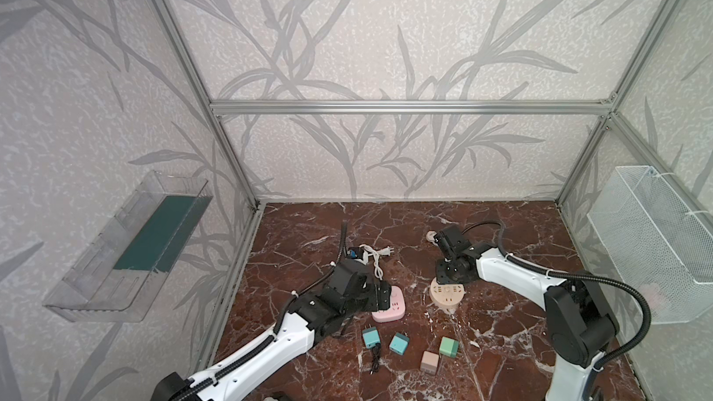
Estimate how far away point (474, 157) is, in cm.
114.4
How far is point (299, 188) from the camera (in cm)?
124.0
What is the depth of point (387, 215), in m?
1.200
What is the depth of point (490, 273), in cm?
65.7
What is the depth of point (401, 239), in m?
1.129
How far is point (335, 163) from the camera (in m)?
1.159
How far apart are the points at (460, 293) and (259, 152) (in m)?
0.815
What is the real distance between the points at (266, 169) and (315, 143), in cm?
22.2
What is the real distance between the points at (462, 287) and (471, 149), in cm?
47.9
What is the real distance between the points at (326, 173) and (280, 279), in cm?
41.5
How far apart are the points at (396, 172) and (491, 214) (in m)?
0.386
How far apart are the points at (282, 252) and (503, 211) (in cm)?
81.3
